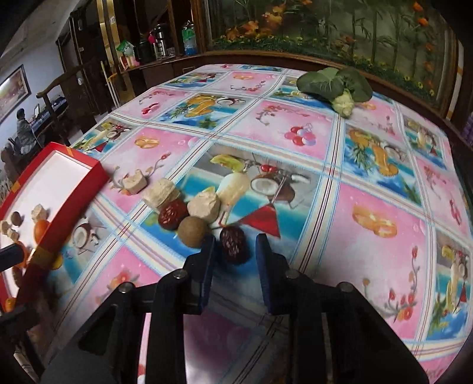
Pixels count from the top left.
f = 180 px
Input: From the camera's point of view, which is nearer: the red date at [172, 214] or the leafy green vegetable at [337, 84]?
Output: The red date.
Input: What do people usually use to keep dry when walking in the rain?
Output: An umbrella or raincoat
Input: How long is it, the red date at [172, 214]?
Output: Approximately 27 millimetres.
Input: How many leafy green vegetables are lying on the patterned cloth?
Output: Just one
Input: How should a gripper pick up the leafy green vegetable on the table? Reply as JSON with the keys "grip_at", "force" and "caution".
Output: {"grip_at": "the firm pale stem end", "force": "gentle", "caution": "avoid crushing or tearing the leaves"}
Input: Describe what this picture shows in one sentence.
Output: Dark gripper fingers reach over a table with a colourful patterned cloth, where a cluster of small brown, reddish and pale food-like pieces lies near a red-rimmed white container, with a leafy green vegetable farther back.
